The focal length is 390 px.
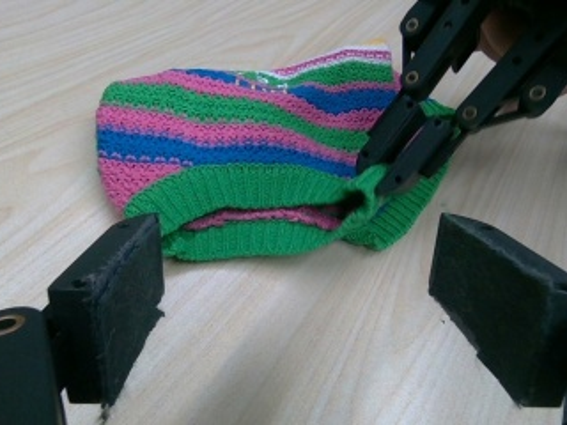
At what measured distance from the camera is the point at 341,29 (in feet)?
1.095

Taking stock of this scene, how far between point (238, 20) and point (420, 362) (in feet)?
0.911

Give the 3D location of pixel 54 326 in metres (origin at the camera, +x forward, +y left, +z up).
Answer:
(0.063, 0.039, -0.020)

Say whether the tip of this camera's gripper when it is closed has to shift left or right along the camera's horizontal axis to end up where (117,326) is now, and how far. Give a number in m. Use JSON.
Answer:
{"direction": "left", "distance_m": 0.035}

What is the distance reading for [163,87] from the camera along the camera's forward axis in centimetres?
18.8

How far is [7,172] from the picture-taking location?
173mm

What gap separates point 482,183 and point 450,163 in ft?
0.073

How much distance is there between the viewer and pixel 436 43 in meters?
0.169

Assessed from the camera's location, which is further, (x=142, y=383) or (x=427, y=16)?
(x=427, y=16)

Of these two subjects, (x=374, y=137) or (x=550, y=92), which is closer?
(x=550, y=92)

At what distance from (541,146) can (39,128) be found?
12.84 inches

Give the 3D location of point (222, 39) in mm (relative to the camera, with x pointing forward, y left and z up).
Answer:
(284, 46, 129)

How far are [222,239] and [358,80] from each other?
0.128 metres

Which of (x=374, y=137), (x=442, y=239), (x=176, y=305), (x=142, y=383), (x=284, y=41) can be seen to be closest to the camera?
(x=442, y=239)

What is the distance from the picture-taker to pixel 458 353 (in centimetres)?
16.8

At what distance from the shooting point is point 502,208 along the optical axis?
0.765ft

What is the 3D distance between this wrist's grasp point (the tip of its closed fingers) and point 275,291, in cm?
5.9

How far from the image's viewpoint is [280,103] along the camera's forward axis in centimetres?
20.5

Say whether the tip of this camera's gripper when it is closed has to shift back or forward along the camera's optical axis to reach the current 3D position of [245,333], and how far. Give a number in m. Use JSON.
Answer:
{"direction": "forward", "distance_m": 0.038}

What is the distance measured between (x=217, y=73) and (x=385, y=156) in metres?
0.098

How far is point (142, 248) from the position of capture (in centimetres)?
8.0

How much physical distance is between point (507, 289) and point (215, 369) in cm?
10.5

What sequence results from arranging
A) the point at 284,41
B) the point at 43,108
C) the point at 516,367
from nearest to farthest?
the point at 516,367 → the point at 43,108 → the point at 284,41

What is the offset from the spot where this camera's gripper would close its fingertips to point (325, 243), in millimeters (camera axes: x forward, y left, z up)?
(65, -15, -7)

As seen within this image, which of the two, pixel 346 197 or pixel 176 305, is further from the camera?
pixel 346 197

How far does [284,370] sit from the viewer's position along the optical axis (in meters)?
0.147

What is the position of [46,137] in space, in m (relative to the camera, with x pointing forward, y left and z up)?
(0.191, 0.122, 0.039)
